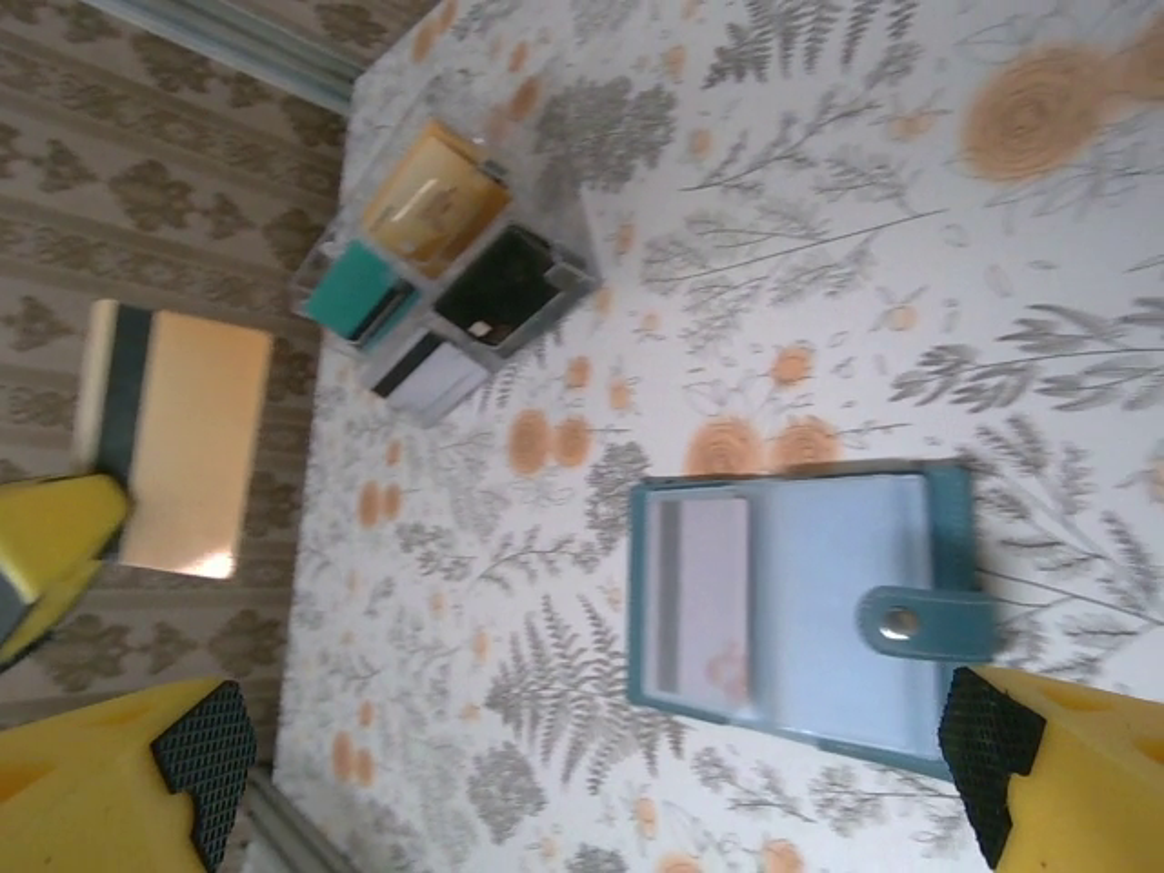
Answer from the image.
the card holder width, estimated: 10.4 centimetres
line length the tan-orange card located at (x=173, y=437) to the card holder located at (x=819, y=628): 23.7 centimetres
greater camera distance (the tan-orange card located at (x=173, y=437), the grey card located at (x=701, y=592)): the grey card
